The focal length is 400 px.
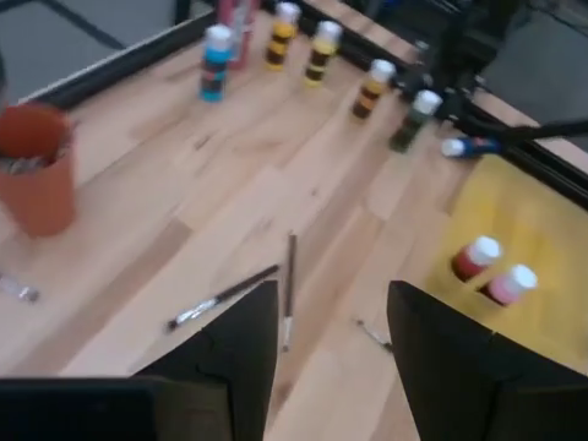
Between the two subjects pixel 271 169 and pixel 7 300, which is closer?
pixel 7 300

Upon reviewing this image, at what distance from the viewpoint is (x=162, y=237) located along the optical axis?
43.1 centimetres

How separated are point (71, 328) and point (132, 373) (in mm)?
68

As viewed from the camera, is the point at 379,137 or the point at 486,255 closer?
the point at 486,255

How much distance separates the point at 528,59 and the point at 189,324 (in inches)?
136.40

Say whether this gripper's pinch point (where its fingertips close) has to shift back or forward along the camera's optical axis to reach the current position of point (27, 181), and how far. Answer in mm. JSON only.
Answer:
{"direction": "forward", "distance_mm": 206}

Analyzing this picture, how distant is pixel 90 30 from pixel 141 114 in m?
1.749

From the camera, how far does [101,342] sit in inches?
13.96

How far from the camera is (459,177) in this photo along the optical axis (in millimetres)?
644

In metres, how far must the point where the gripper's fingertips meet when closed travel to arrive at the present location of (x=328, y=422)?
0.312

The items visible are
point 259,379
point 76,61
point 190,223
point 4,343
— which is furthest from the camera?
point 76,61

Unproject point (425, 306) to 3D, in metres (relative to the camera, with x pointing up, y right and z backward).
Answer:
(-0.019, 0.029, -0.087)

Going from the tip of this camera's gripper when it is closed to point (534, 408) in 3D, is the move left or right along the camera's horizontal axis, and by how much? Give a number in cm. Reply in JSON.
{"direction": "right", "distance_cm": 1.8}

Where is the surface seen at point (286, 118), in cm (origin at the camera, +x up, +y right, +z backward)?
(15.4, -1.1, -60.0)

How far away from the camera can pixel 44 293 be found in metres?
0.365

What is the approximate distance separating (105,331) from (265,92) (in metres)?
0.415

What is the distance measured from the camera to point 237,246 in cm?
45.0

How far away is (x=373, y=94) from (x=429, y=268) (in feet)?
0.888

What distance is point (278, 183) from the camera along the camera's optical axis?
521 millimetres

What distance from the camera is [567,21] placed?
138.56 inches

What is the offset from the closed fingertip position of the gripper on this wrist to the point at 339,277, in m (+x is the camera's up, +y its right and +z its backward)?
(-0.047, 0.041, -0.356)

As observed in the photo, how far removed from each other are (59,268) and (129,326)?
8.8cm

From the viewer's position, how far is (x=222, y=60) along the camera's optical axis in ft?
1.713

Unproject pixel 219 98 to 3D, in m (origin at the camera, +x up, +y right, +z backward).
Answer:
(0.176, -0.107, -0.578)

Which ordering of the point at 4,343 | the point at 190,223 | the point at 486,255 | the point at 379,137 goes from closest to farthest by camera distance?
the point at 4,343
the point at 486,255
the point at 190,223
the point at 379,137

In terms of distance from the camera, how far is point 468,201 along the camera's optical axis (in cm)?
61.4
